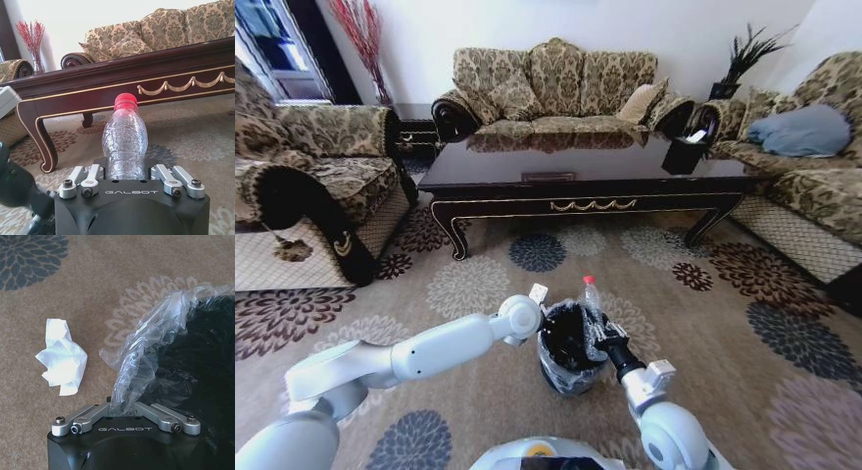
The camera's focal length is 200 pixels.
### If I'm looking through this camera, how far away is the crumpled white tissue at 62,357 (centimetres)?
about 44.0 cm

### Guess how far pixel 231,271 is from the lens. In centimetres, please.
about 68.6 cm

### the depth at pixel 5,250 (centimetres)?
about 63.7 cm

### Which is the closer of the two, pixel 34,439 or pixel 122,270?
pixel 34,439

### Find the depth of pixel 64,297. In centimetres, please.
about 57.8 cm

